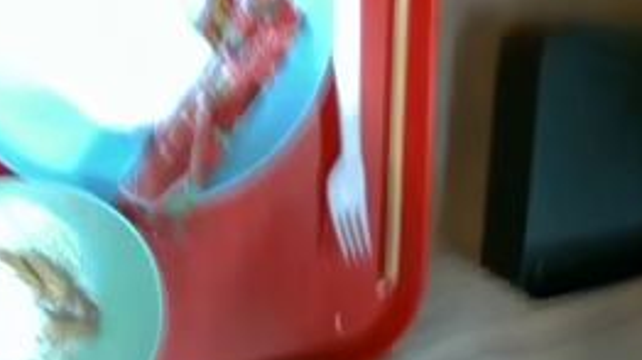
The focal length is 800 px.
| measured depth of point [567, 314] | 59 centimeters. |
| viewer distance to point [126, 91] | 36 centimeters. |
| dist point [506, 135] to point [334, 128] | 13 centimeters. |
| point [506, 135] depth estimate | 50 centimeters. |
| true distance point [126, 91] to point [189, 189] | 5 centimeters. |
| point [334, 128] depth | 43 centimeters. |
